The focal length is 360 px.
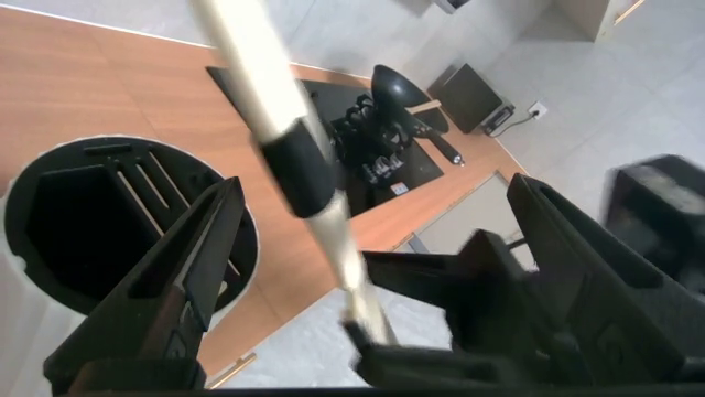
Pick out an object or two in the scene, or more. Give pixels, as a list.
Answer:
- spatula handle (297,165)

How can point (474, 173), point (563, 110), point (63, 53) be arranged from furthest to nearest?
point (563, 110), point (474, 173), point (63, 53)

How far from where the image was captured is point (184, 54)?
2.471 feet

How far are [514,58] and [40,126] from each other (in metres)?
1.955

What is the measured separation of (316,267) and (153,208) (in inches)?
15.83

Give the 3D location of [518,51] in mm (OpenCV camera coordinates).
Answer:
(851, -776, 1808)

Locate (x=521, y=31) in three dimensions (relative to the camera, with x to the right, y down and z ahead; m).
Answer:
(0.880, -0.890, 1.830)

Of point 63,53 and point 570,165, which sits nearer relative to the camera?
point 63,53

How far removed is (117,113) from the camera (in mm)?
535

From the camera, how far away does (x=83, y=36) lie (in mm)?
581

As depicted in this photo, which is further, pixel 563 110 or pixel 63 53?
pixel 563 110

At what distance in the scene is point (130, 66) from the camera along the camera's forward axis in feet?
2.030

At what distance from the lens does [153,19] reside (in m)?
0.688

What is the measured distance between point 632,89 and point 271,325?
1.940 m

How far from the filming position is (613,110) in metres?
1.700

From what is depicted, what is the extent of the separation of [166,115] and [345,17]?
499 mm

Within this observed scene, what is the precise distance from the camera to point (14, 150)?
396 mm

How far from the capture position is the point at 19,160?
15.44 inches
